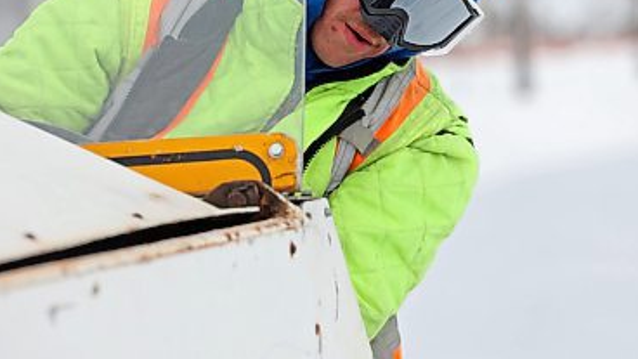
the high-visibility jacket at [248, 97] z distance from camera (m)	2.38
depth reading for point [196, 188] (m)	2.27
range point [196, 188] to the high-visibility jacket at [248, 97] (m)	0.16
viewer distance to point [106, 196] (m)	2.15
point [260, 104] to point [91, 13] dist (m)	0.24
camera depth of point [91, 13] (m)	2.35
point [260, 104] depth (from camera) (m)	2.38
